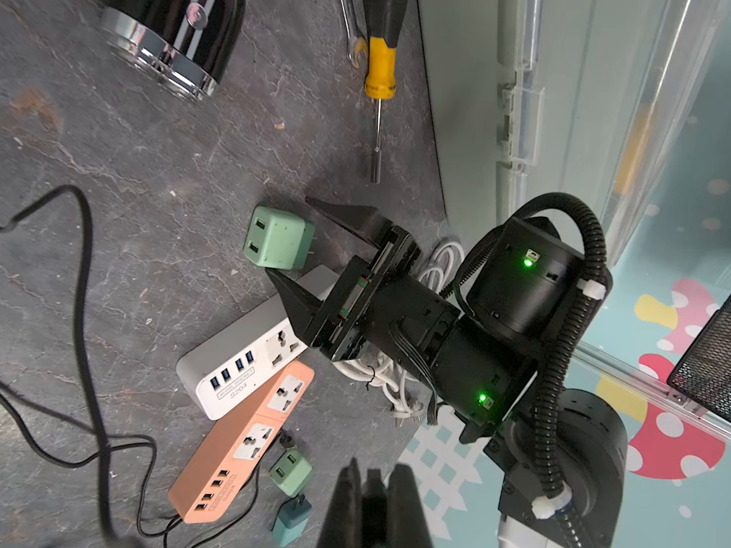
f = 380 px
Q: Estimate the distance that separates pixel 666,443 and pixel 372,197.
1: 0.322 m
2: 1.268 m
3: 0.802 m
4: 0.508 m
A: 3
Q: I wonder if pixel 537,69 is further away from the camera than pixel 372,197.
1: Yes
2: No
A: 2
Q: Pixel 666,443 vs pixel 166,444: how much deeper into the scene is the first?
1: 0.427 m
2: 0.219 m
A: 1
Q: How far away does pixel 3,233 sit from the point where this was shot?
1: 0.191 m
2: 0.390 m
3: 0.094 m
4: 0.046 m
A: 1
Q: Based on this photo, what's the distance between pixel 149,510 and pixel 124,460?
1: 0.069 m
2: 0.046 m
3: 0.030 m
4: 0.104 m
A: 1
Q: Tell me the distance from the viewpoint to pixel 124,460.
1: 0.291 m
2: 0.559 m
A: 1
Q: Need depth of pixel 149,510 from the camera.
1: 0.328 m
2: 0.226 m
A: 1
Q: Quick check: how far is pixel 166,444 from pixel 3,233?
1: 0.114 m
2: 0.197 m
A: 2
